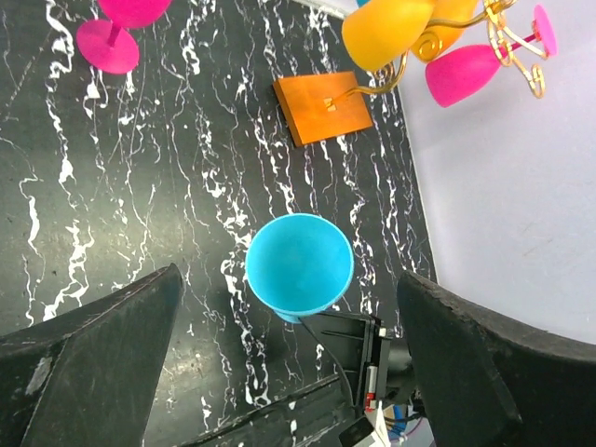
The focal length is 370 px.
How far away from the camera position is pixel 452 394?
9.6 cm

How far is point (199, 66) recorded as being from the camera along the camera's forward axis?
1.812 feet

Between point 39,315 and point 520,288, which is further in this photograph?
point 520,288

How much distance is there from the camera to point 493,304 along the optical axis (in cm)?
79.1

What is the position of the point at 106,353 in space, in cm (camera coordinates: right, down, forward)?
(-4.6, 3.2, 9.0)

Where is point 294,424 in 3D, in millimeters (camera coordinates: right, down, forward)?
(5, 297, 544)

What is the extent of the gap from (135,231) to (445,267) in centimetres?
69.3

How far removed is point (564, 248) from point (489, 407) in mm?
772

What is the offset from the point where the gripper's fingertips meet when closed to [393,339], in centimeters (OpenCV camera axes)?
(11.9, 11.1, 27.0)

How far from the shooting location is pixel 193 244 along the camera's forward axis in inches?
19.53

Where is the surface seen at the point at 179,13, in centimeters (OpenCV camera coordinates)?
(-17.0, -32.2, 54.7)

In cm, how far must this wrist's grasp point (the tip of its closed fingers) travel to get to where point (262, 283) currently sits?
17.6

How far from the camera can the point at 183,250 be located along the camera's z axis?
48.7 centimetres

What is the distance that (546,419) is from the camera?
62 mm

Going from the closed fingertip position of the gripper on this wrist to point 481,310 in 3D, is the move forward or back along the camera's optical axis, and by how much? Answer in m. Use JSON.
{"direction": "back", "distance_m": 0.052}

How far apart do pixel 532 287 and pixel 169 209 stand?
71.1 cm

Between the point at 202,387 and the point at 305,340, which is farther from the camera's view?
the point at 305,340

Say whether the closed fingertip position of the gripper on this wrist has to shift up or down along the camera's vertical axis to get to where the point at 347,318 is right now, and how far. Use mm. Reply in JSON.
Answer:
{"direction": "down", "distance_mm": 85}

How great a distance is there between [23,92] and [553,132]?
2.796 ft

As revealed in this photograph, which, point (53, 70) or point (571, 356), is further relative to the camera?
point (53, 70)

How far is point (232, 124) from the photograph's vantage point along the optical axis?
570 millimetres

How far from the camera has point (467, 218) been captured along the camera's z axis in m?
0.821

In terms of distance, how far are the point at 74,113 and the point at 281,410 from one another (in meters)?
0.487

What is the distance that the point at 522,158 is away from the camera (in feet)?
2.397

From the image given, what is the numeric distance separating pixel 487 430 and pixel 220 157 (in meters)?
0.512

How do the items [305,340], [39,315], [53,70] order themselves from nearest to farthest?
[39,315] → [53,70] → [305,340]

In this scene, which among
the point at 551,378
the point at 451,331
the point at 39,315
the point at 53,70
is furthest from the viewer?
the point at 53,70
